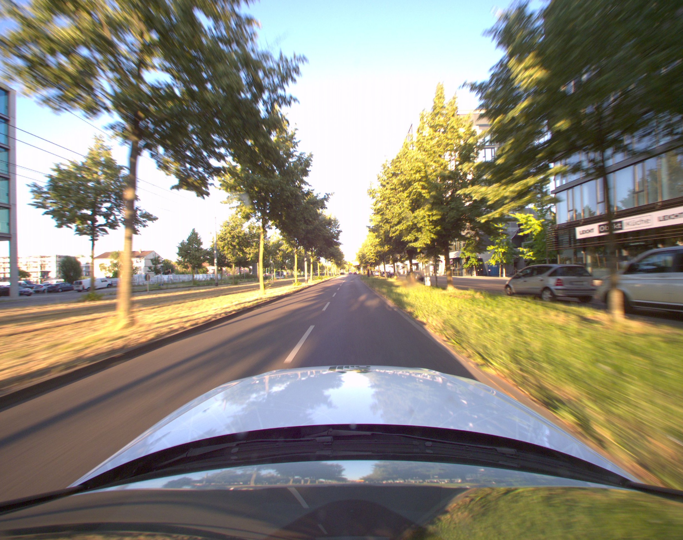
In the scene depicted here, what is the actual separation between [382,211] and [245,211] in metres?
7.92

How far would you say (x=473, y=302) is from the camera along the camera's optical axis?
1055cm

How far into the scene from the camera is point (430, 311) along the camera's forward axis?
26.3ft

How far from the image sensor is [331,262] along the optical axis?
76652mm

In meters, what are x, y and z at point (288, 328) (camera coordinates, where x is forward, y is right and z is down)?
(6.95, -1.57, 1.60)

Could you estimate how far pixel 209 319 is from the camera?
7658mm

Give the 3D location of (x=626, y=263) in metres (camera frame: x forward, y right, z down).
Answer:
(7.37, 8.09, -0.15)

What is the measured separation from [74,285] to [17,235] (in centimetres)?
1397

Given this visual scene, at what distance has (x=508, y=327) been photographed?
18.6 feet

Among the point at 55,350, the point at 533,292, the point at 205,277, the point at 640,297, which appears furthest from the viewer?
the point at 205,277

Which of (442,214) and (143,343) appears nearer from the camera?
(143,343)

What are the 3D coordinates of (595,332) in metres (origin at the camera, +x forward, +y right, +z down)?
(5.40, 5.27, 1.33)

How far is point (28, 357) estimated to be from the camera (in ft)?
14.0

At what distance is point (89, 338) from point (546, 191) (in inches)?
426

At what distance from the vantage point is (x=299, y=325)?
7203 mm

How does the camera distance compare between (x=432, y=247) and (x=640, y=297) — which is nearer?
(x=640, y=297)

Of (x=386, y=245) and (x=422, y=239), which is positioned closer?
(x=422, y=239)

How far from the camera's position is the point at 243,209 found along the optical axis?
15.5 metres

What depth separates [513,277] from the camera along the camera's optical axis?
507 inches

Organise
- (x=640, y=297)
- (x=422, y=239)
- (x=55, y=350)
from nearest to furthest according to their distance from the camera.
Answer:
(x=55, y=350)
(x=640, y=297)
(x=422, y=239)

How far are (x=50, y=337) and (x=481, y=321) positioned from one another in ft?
34.0

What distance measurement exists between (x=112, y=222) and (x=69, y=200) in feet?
8.92

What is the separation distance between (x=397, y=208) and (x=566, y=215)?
19.8 meters
